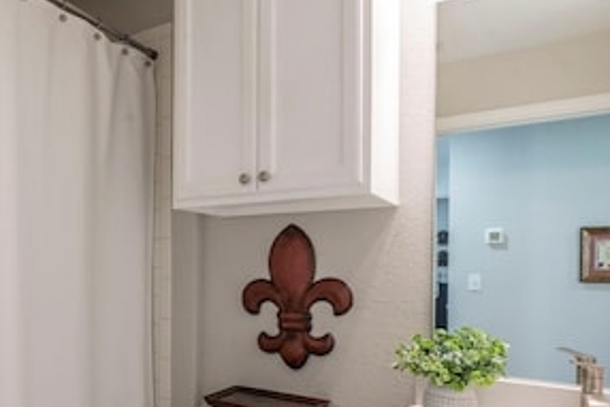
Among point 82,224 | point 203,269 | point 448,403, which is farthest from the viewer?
point 203,269

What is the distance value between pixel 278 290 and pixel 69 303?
65 centimetres

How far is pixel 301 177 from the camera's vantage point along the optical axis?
4.17 ft

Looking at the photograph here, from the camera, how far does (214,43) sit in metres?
1.41

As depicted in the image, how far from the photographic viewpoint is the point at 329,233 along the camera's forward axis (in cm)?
154

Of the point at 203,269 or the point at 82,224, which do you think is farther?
the point at 203,269

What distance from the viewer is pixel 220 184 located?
1343 millimetres

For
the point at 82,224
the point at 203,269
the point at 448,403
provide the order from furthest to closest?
the point at 203,269, the point at 82,224, the point at 448,403

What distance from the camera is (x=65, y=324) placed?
1.31 metres

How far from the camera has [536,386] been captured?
1.30 m

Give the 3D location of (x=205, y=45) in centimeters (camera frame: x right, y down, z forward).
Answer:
(-30, -43, 141)

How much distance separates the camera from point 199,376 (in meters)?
1.62

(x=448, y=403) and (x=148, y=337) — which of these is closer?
(x=448, y=403)

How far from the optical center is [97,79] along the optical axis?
153cm

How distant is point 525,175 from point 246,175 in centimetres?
71

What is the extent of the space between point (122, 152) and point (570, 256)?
1.32 m

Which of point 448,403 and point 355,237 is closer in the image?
point 448,403

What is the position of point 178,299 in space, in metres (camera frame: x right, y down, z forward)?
(-0.47, 0.35, 1.68)

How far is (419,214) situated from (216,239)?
659 millimetres

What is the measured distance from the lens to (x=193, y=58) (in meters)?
1.42

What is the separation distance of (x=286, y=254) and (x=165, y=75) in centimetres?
82

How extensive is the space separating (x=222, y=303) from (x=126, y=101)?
2.53 ft

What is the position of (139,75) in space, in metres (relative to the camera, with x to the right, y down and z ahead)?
(-0.61, -0.45, 1.74)
